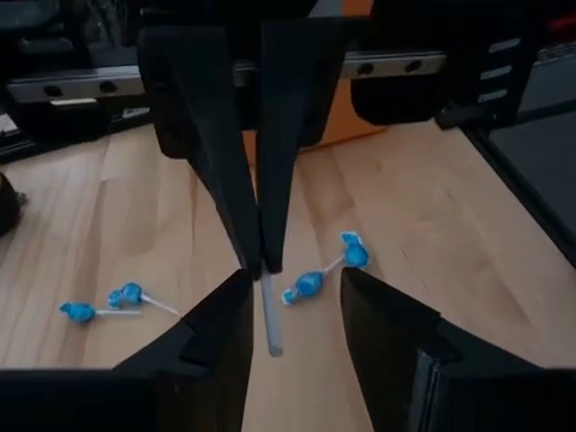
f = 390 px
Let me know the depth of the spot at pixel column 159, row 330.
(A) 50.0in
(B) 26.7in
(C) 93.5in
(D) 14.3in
(D) 14.3in
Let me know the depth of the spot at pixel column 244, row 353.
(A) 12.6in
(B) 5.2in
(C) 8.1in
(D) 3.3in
(D) 3.3in
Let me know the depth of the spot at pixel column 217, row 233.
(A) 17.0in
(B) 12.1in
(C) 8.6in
(A) 17.0in
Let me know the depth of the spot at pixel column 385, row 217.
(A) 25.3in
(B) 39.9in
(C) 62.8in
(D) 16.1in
(D) 16.1in
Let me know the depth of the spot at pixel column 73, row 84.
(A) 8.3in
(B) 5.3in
(B) 5.3in
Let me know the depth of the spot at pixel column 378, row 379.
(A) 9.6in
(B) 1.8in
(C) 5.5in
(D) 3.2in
(D) 3.2in
